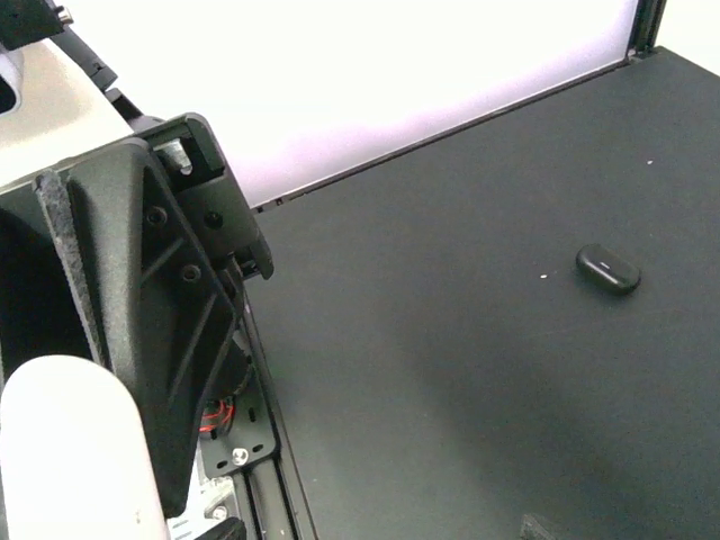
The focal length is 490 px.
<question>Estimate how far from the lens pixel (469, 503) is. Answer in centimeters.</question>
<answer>39.6 cm.</answer>
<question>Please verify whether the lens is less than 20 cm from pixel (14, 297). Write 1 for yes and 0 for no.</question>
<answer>1</answer>
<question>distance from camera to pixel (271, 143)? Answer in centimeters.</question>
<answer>69.0 cm.</answer>
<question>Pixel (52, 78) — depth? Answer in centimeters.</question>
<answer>14.4 cm.</answer>
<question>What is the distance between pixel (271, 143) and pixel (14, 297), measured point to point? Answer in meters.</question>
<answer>0.591 m.</answer>
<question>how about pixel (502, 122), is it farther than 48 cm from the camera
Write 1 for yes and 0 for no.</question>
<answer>1</answer>
